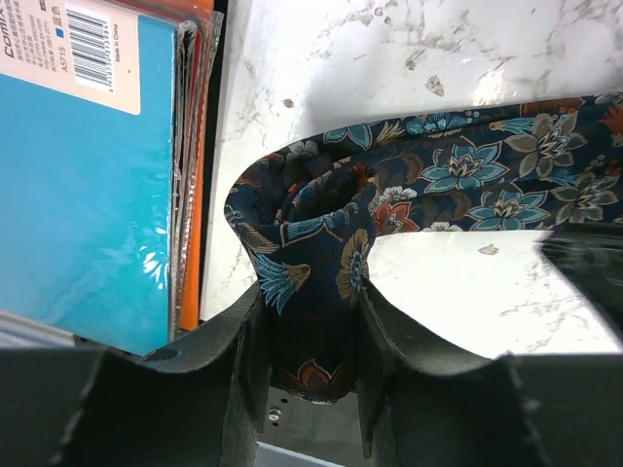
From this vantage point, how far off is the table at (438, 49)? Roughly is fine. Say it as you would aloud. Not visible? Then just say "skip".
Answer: one hundred seventy-seven millimetres
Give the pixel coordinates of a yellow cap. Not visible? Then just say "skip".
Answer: skip
